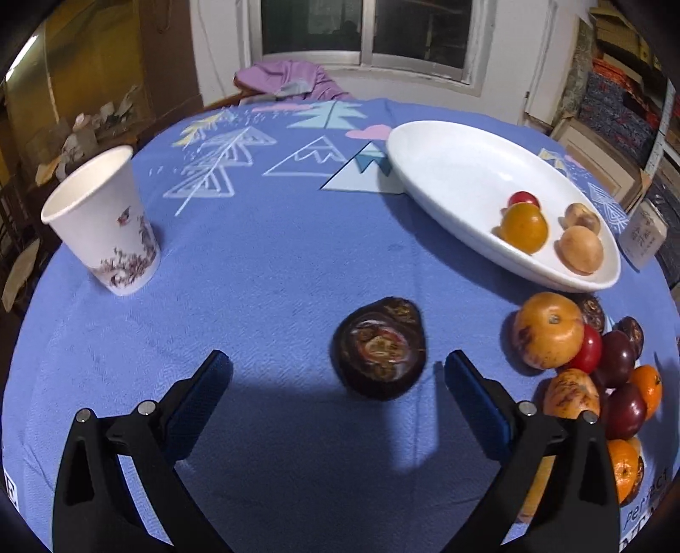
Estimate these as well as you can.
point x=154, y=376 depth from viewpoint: 10.9 cm
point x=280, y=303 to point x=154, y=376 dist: 8.5 cm
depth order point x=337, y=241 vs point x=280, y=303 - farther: Point x=337, y=241
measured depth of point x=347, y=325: 11.2 cm
